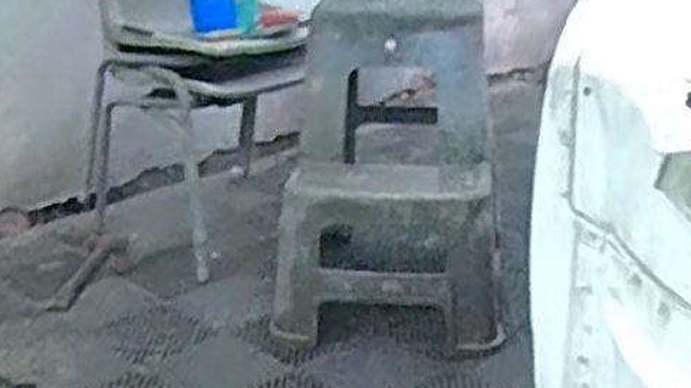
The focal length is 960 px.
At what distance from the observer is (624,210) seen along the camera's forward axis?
541 millimetres

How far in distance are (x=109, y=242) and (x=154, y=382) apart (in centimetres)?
53.5

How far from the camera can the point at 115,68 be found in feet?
6.381

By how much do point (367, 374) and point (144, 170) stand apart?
33.75 inches

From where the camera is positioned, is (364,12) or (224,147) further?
(224,147)

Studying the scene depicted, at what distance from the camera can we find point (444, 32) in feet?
5.664

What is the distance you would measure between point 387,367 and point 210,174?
97.9cm

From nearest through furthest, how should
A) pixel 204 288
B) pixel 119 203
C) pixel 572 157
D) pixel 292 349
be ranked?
pixel 572 157 < pixel 292 349 < pixel 204 288 < pixel 119 203

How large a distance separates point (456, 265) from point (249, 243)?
560mm

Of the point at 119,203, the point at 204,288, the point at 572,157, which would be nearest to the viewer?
the point at 572,157

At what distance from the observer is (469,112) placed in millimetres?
1792

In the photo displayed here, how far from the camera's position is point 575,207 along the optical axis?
23.31 inches

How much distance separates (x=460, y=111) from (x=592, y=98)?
123.1 cm

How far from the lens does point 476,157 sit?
1.688m

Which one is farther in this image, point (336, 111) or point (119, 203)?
point (119, 203)

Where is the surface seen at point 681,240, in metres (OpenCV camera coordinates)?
(0.164, 0.023, 0.478)

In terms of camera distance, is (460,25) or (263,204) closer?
(460,25)

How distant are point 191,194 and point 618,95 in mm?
1723

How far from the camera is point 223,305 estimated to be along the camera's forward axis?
1922mm

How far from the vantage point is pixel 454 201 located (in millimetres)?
1638

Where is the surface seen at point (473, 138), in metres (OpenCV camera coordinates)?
(0.230, -0.100, 1.740)

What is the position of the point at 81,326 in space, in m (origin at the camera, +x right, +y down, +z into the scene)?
(-0.487, 0.245, 1.757)

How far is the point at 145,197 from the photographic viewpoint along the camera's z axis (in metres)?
2.252
